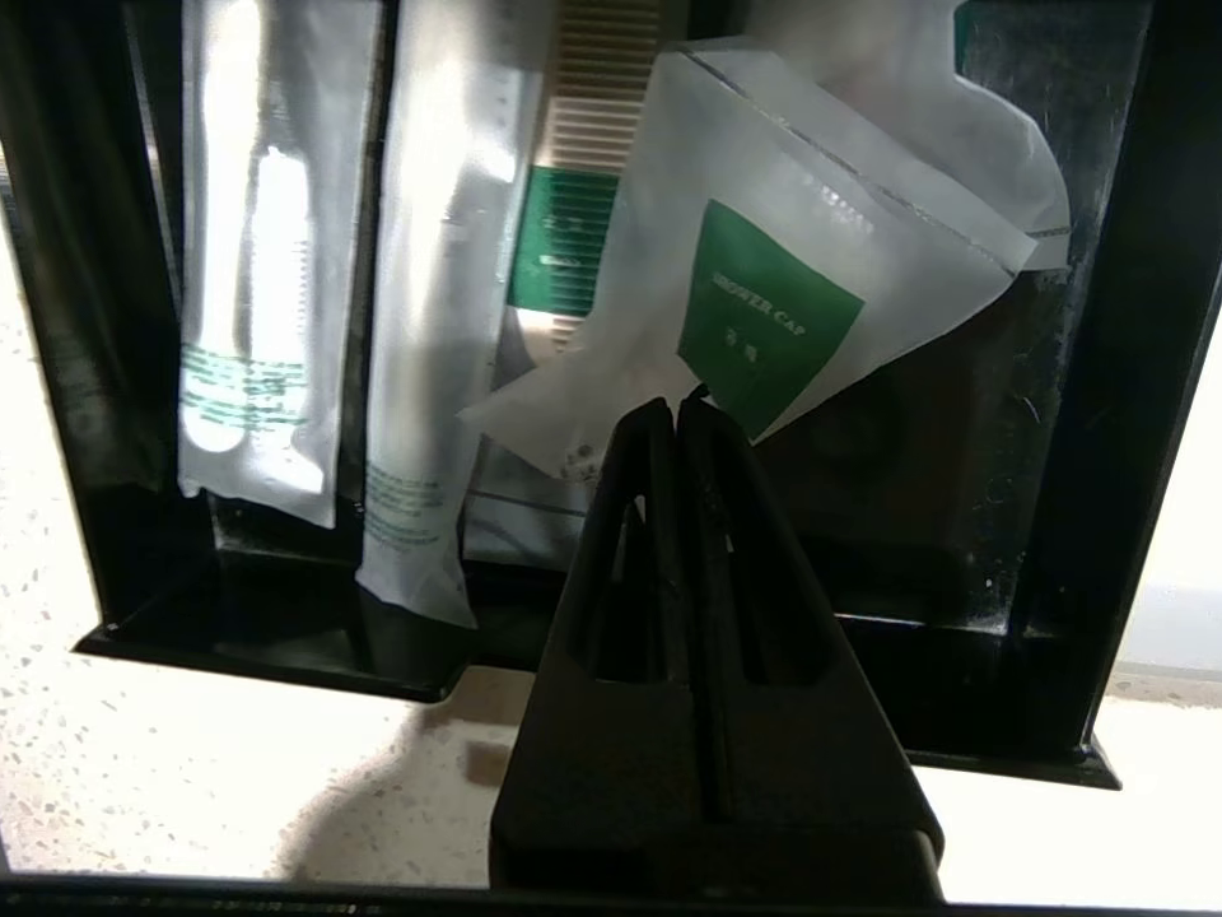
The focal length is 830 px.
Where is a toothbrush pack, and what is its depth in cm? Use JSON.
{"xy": [250, 293], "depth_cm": 17.2}
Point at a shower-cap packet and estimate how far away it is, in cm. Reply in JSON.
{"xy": [797, 274], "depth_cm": 14.1}
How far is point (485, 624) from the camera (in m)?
0.18
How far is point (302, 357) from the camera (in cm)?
17.9
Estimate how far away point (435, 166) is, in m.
0.15
